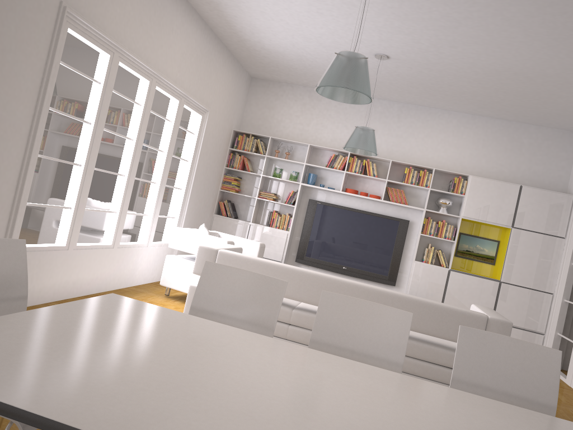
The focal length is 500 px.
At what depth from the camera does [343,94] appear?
398 cm

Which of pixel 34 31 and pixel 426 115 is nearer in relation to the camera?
pixel 34 31

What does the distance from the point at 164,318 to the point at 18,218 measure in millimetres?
2489

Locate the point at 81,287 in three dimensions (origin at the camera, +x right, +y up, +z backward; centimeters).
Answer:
(-208, -84, -503)

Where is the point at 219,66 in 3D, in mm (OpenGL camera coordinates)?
(-982, 2013, -7227)

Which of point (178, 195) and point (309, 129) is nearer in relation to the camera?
point (178, 195)

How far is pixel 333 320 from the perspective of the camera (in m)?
2.55

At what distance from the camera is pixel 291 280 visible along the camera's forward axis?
13.6 ft

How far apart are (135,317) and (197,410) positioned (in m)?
0.85

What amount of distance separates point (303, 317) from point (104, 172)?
8.42 feet

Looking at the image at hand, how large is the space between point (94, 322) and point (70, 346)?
0.31 m

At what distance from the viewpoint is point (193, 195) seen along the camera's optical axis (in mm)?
7349

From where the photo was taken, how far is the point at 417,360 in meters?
3.92

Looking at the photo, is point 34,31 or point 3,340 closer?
point 3,340

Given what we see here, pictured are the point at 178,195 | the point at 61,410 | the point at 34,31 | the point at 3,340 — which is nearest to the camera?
the point at 61,410

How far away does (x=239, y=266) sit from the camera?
13.9 ft

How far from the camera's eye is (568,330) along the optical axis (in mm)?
6954

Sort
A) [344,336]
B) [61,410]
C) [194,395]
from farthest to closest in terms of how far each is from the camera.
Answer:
[344,336] → [194,395] → [61,410]

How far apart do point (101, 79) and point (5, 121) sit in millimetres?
1235

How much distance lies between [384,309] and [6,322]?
66.9 inches

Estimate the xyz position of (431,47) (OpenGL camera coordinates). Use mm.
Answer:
(1657, 1794, -5682)

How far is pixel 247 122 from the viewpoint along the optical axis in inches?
343

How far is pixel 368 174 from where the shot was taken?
7925 millimetres
